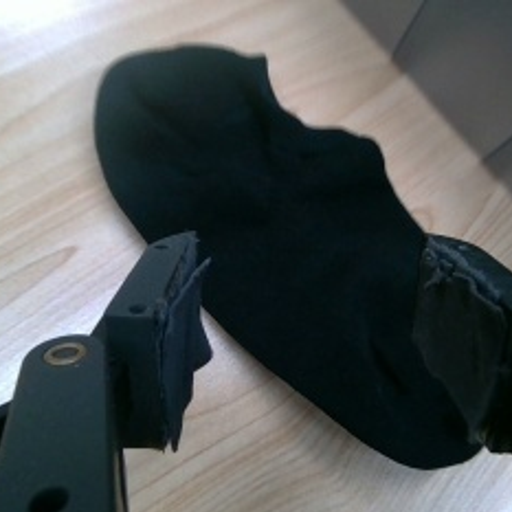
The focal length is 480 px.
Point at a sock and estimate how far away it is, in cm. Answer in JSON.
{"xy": [220, 170], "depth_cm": 16.7}
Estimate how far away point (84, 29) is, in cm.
18.3
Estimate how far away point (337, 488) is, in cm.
14.9
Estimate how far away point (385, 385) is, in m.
0.15
